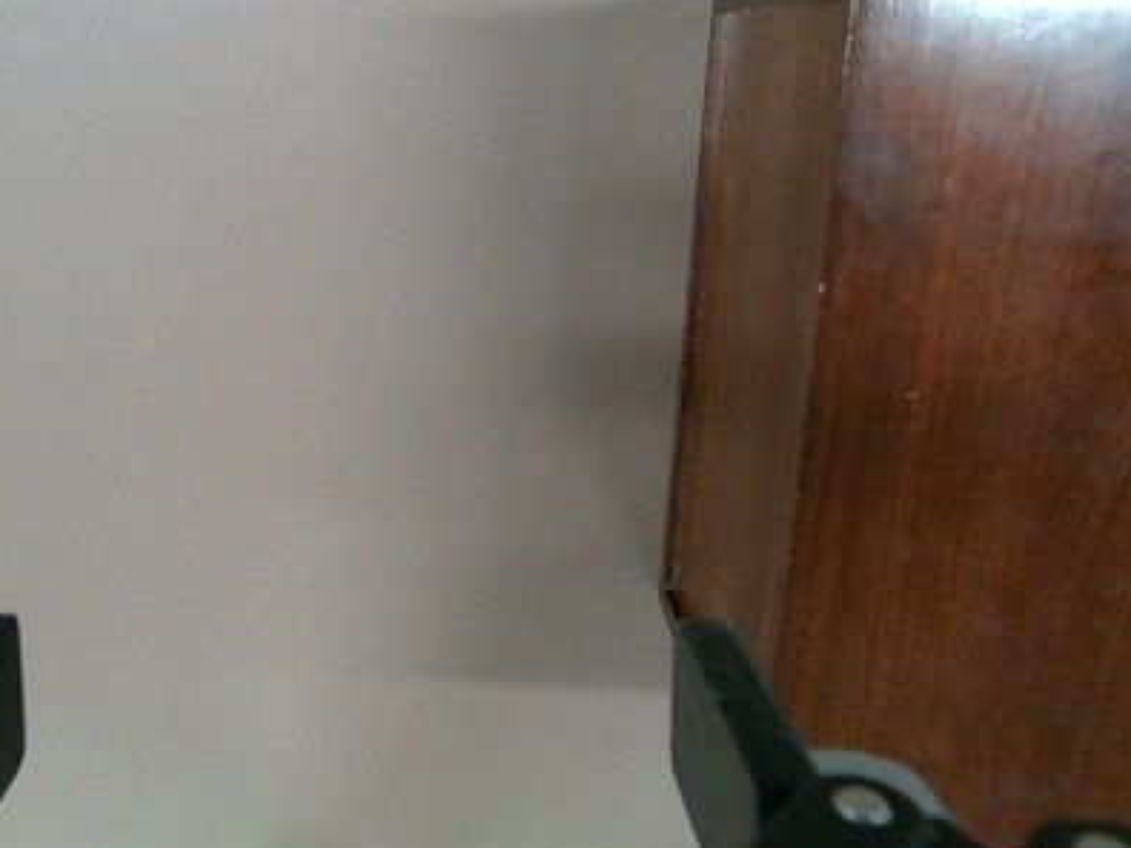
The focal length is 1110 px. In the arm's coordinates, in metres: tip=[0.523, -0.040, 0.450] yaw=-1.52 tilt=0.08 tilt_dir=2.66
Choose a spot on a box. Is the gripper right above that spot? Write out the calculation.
Box: pixel (1037, 422)
Spot straight below the gripper: (429, 244)
Offset right in the image: about 0.228 m
Offset up in the image: about -0.040 m
Image right, in the arm's axes = (cos(yaw), sin(yaw)) = (cos(-1.52), sin(-1.52)) = (0.051, -0.999)
Image up, in the arm's axes = (-sin(yaw), cos(yaw)) = (0.999, 0.051)
Move = offset right * image right + offset up * image up = 0.228 * (0.051, -0.999) + (-0.040) * (0.999, 0.051) = (-0.028, -0.230) m
Target = tip + move = (0.523, -0.040) + (-0.028, -0.230) = (0.495, -0.270) m
Length of the move = sqrt((-0.028)^2 + (-0.230)^2) = 0.232 m
Lined up (within 0.02 m)? 0.232 >= 0.02, so no
